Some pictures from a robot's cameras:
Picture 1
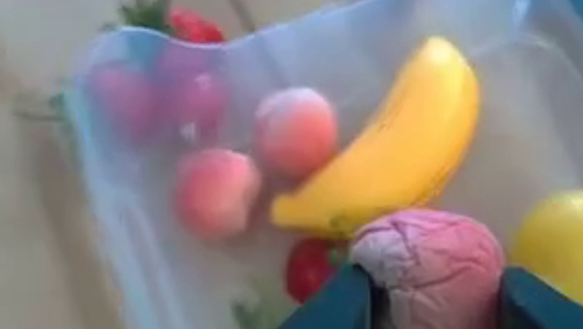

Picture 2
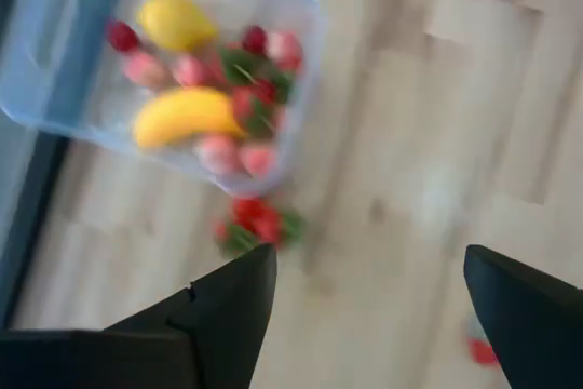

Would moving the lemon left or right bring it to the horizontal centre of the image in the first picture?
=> Left
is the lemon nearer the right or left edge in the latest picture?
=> Left
